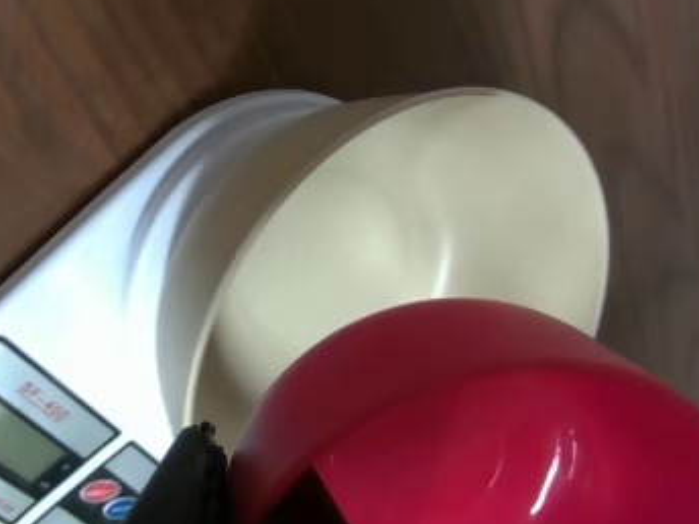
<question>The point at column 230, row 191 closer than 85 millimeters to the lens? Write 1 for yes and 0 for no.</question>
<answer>0</answer>
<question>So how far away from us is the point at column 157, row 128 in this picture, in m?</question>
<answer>0.237 meters.</answer>
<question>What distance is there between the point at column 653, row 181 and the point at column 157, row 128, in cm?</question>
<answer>34.2 centimeters.</answer>
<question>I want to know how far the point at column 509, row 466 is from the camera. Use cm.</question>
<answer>11.1 centimeters.</answer>
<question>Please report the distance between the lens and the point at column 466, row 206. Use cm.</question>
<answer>26.3 centimeters.</answer>
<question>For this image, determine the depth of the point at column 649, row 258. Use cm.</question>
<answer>48.5 centimeters.</answer>
